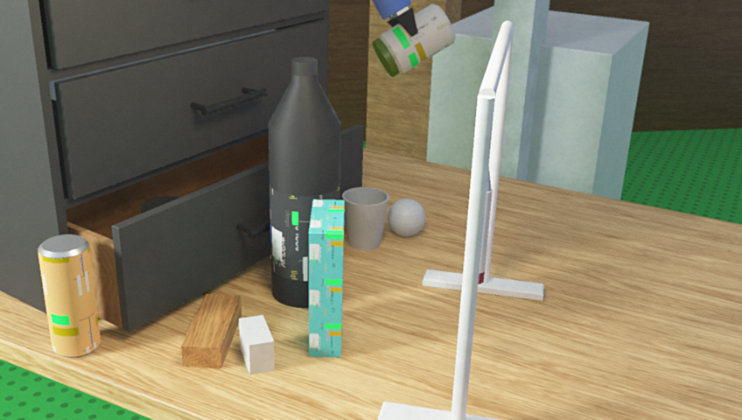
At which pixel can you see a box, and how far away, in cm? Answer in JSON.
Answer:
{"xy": [325, 278], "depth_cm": 92.1}

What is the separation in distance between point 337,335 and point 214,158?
45.5 cm

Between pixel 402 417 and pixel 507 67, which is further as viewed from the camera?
pixel 507 67

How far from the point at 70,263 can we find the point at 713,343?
759 millimetres

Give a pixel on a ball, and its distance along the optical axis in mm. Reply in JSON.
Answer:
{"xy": [406, 217], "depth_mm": 1234}

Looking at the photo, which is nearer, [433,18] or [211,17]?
[211,17]

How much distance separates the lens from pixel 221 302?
3.331 feet

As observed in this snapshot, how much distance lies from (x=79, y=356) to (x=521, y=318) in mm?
535

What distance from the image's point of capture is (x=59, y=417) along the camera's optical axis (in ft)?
6.717

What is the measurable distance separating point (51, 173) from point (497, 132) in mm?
525

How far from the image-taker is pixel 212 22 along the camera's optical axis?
1.058m

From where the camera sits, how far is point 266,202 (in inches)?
44.39

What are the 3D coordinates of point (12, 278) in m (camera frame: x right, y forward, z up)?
(-0.453, 1.052, -0.087)

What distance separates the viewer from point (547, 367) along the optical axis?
0.960 meters

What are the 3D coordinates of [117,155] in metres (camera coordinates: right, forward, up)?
(-0.300, 0.985, 0.065)

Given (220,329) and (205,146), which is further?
(205,146)

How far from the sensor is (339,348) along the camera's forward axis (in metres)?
0.958

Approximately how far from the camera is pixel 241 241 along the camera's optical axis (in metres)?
1.104

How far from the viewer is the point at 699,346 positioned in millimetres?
1010
